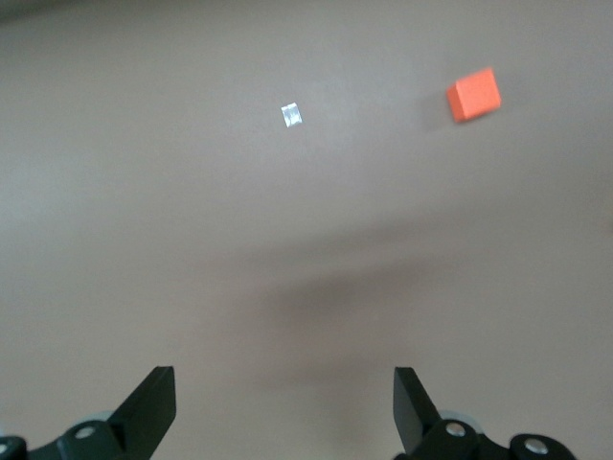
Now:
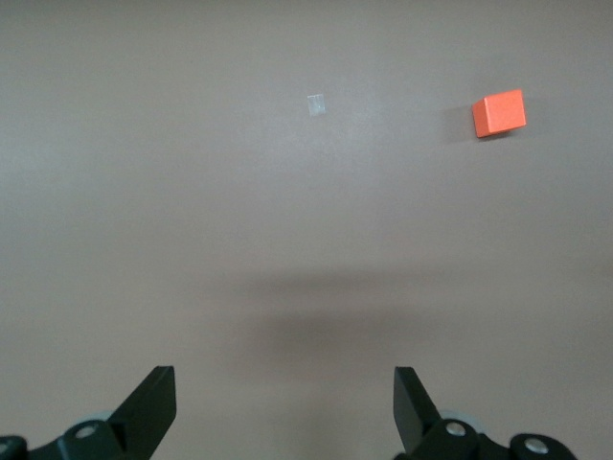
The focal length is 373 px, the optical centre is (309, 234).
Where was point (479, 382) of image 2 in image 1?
[490, 357]
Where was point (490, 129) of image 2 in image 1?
[466, 114]
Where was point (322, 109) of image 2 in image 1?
[298, 118]
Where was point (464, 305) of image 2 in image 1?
[465, 286]
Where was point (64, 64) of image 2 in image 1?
[40, 114]
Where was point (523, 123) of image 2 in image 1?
[498, 103]
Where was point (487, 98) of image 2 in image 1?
[458, 81]
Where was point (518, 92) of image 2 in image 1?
[489, 70]
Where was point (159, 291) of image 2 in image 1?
[172, 317]
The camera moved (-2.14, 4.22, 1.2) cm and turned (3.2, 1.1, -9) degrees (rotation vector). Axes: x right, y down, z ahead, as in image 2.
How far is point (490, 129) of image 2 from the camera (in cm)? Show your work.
Same point in image 1: (466, 114)
Lens distortion: small
With the camera's turn undone = (466, 114) rotated by (-3.2, -1.1, 9) degrees = (470, 162)
Disparity in y = 162 - 129 = 33 px
Pixels from centre = 162 - 234 = -72 px
Depth = (focal length * move down - pixels from centre * move ahead) / disparity = (373 * 4.22 - (-72) * 1.2) / 33 = (1574.06 - (-86.4)) / 33 = 1660.46 / 33 = 50.3 cm
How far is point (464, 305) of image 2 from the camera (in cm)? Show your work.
Same point in image 1: (465, 286)
Lens distortion: small
With the camera's turn undone = (465, 286) rotated by (-3.2, -1.1, 9) degrees = (447, 330)
Disparity in y = 330 - 305 = 25 px
Pixels from centre = 330 - 234 = 96 px
Depth = (focal length * move down - pixels from centre * move ahead) / disparity = (373 * 4.22 - 96 * 1.2) / 25 = (1574.06 - 115.2) / 25 = 1458.86 / 25 = 58.4 cm
